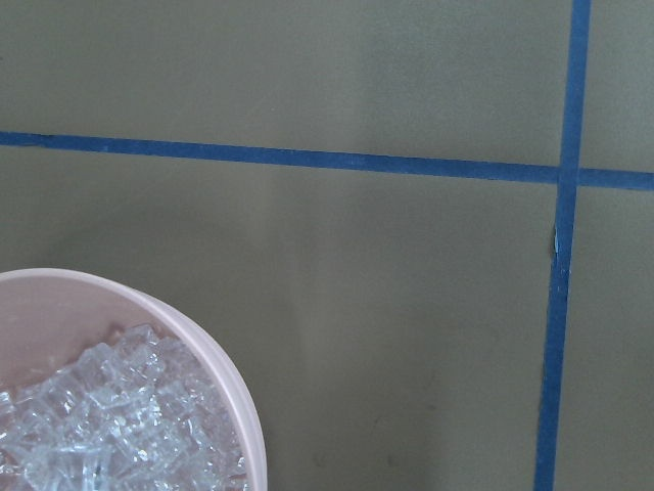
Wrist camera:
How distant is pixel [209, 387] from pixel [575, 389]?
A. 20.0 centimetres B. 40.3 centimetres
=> A. 20.0 centimetres
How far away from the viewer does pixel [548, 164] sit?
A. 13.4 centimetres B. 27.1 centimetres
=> B. 27.1 centimetres
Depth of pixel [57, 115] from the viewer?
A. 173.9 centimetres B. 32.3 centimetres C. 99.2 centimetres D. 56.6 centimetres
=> B. 32.3 centimetres
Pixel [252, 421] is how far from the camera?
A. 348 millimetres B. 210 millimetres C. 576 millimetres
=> B. 210 millimetres
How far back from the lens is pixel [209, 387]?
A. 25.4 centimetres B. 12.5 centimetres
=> A. 25.4 centimetres
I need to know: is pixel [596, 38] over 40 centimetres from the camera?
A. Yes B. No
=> B. No
